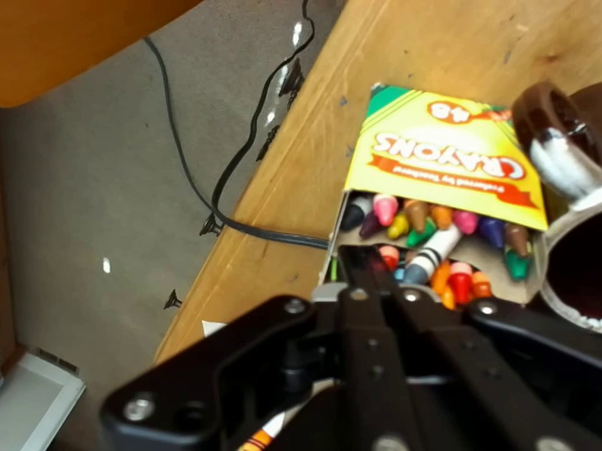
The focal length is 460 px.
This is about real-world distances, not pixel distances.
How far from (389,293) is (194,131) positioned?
1217 millimetres

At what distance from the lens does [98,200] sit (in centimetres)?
158.7

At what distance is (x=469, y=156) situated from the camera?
0.191 meters

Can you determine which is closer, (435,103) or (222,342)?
(222,342)

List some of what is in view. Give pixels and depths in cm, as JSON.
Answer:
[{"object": "open crayon box", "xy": [442, 153], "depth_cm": 19.2}]

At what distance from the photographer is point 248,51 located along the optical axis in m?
1.075

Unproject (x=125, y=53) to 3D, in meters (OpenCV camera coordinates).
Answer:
(-0.453, -0.443, 1.162)

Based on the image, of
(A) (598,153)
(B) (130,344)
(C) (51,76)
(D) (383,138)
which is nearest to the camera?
(A) (598,153)

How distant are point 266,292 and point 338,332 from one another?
27.5 cm

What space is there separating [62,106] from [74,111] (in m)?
0.039

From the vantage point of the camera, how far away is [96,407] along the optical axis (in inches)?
121.37

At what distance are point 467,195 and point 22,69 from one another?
0.866ft

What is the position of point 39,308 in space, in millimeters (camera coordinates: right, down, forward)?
(-1353, 431, 2307)

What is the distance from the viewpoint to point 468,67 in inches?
8.67

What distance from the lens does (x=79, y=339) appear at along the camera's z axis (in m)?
2.439

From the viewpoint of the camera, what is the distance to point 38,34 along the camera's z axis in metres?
0.266

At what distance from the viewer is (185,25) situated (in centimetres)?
107.2

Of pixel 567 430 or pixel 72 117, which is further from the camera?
pixel 72 117
